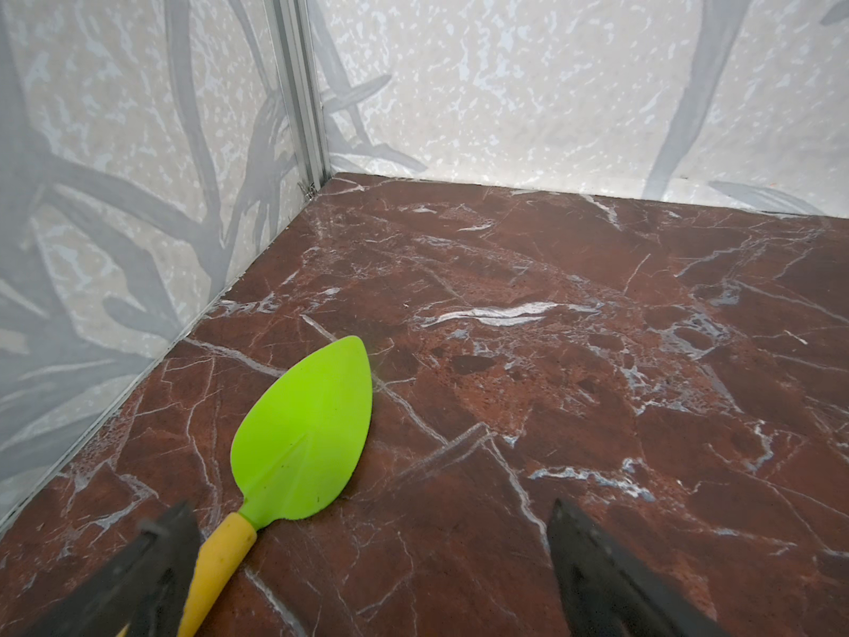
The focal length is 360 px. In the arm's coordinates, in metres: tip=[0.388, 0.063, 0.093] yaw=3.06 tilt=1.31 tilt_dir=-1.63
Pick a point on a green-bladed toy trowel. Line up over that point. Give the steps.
Green-bladed toy trowel: at (297, 443)
Going straight down, the gripper lands at: (386, 605)
Gap right in the image ≈ -0.045 m
Gap up in the image ≈ 0.068 m
Image right, in the arm's axes = (cos(yaw), sin(yaw)) = (cos(3.06), sin(3.06)) = (-0.997, 0.082)
Image up, in the arm's axes = (-sin(yaw), cos(yaw)) = (-0.082, -0.997)
Move = gap right × image right + gap up × image up = -0.045 × (-0.997, 0.082) + 0.068 × (-0.082, -0.997) = (0.039, -0.071) m
Target = tip + move = (0.388, 0.063) + (0.039, -0.071) = (0.427, -0.008) m
Length of the move = √(0.039² + (-0.071)²) = 0.081 m
Lined up already (within 0.02 m)? 0.081 ≥ 0.02, so no
